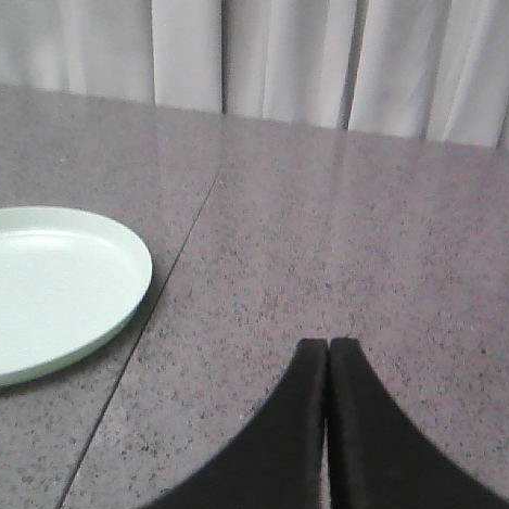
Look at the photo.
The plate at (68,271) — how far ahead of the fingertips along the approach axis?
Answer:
261 millimeters
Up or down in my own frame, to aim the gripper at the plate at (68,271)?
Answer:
Down
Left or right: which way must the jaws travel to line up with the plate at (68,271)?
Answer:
Left
